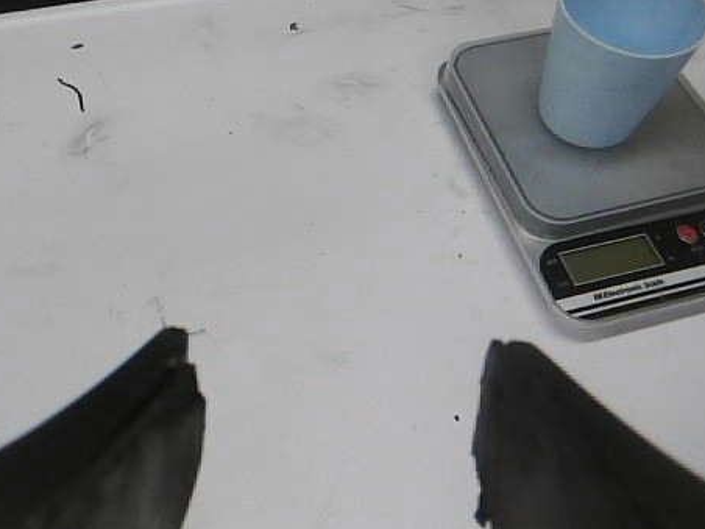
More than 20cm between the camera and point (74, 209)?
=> yes
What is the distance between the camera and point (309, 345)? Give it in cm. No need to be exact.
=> 40cm
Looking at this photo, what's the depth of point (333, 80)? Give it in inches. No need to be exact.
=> 20in
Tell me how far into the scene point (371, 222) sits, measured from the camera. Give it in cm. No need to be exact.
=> 45cm
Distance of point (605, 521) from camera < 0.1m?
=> yes
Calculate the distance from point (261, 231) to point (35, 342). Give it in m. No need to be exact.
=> 0.13m
